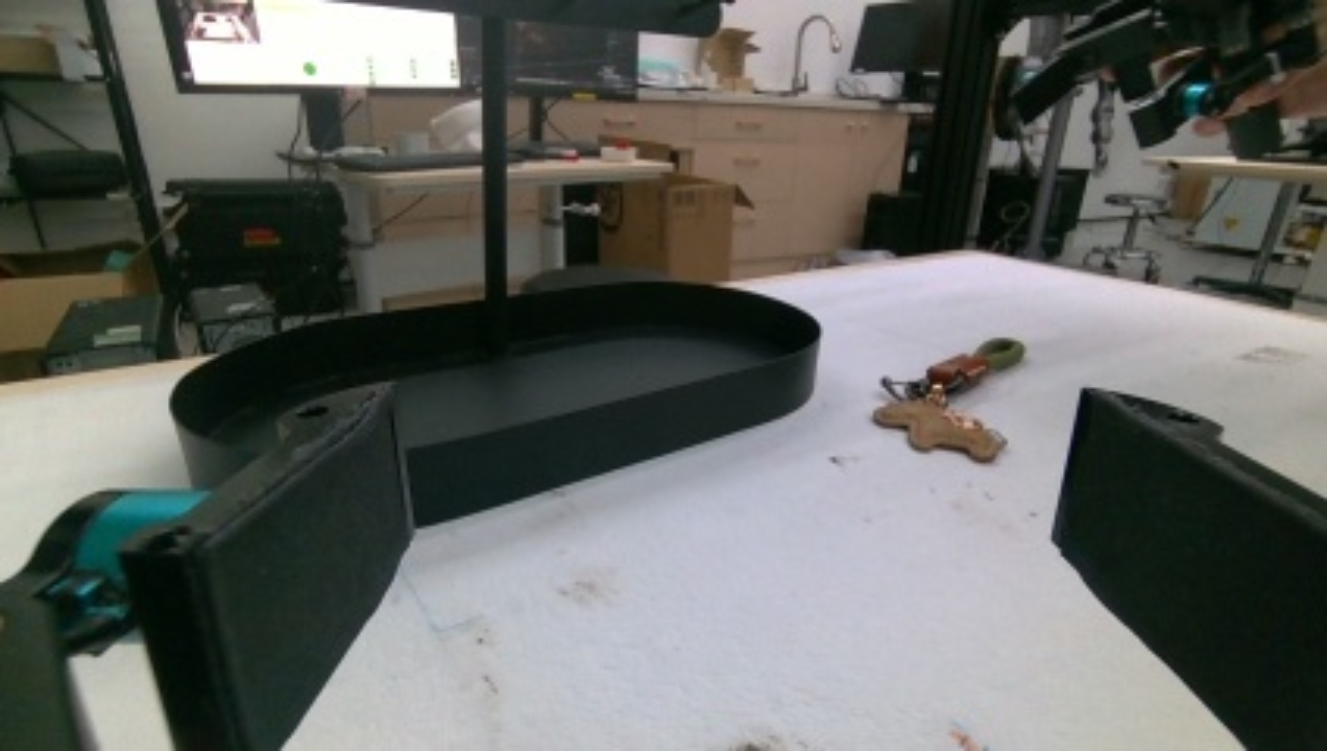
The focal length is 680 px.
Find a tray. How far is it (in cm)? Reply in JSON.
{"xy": [517, 389], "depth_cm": 33.6}
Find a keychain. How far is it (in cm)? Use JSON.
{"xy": [943, 411], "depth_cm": 31.5}
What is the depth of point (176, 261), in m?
2.350
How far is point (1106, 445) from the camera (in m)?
0.084
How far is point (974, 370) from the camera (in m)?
0.353
